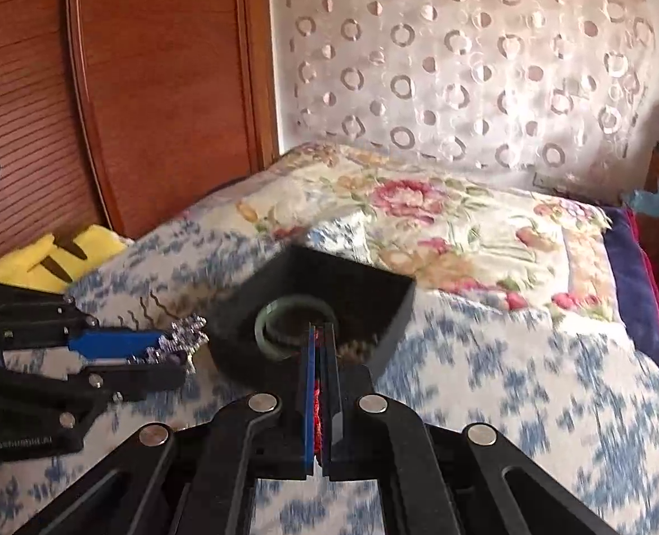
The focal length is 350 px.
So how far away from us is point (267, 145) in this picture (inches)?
60.8 in
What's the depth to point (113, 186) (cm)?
84.0 cm
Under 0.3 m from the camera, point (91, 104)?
no
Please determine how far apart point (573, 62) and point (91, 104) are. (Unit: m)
2.148 m
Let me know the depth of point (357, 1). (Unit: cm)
161.1 cm
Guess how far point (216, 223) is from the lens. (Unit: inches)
35.8 in
